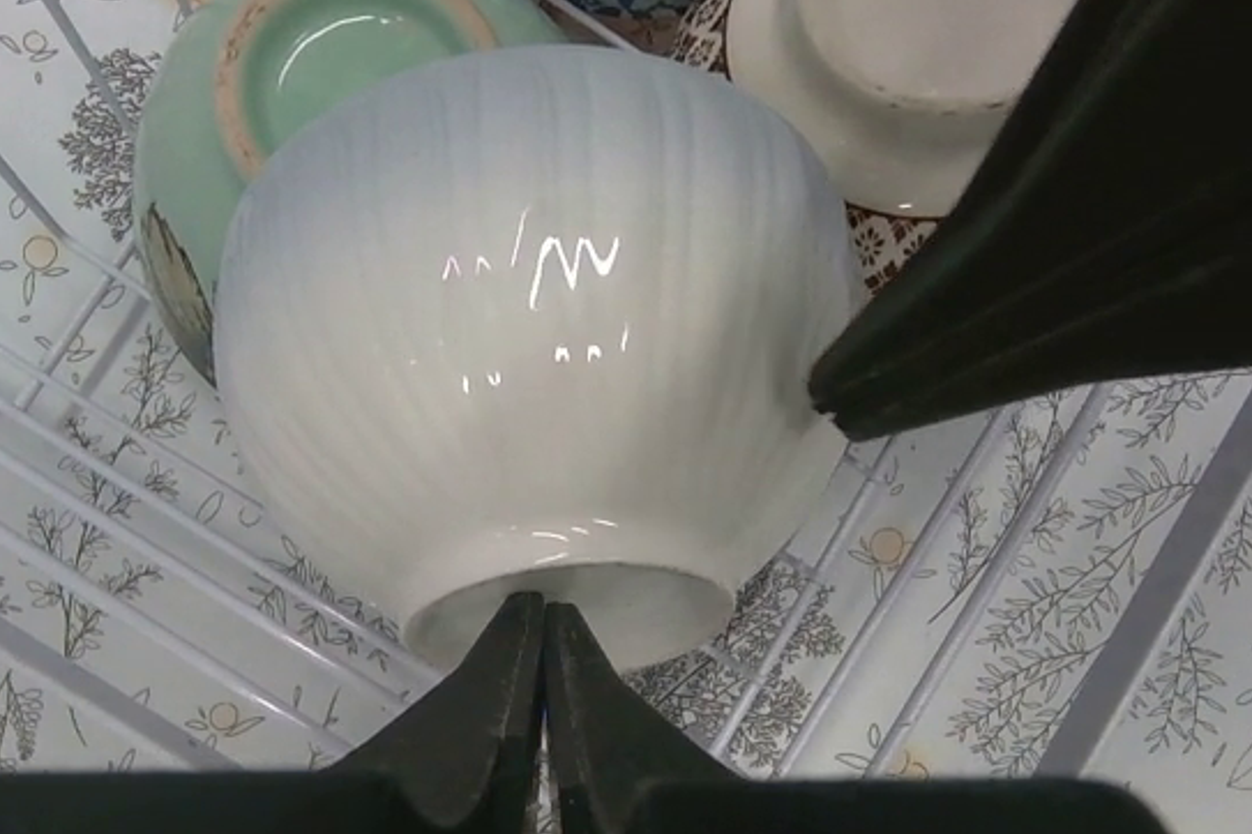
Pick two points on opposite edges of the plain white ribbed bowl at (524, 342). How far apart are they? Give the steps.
Physical span ≈ 7.9 cm
Opposite edges: (533, 589), (540, 46)
Span in the image = sqrt((540 - 533)^2 + (589 - 46)^2) = 543 px
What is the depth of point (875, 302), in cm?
10.8
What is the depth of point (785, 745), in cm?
25.4
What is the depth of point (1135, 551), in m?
0.261
